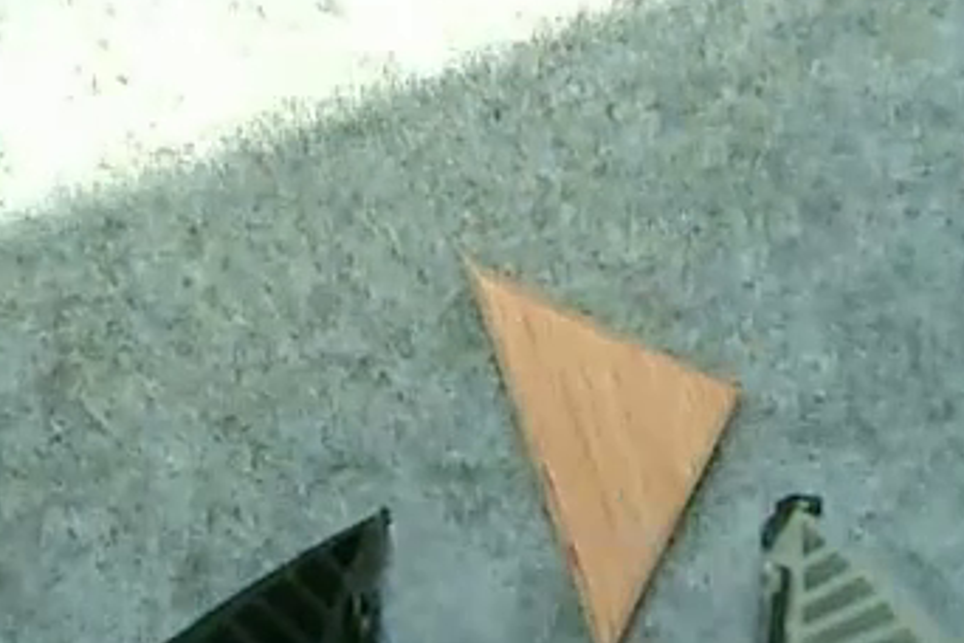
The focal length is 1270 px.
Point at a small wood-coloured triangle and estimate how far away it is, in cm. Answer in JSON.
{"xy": [604, 430], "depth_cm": 15.3}
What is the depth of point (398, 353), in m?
0.161
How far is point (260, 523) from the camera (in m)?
0.165
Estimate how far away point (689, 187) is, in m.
0.155
